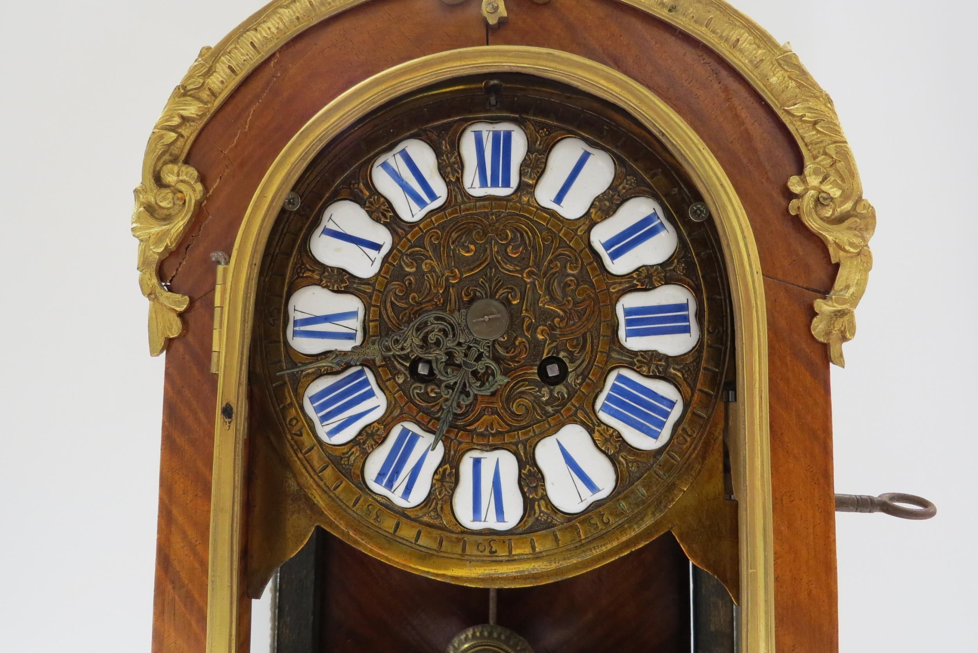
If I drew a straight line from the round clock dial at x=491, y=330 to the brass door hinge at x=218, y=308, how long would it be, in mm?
113mm
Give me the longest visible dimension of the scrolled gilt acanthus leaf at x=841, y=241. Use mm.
87mm
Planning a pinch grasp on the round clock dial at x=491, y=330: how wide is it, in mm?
198mm
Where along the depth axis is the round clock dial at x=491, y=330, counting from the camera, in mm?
589mm
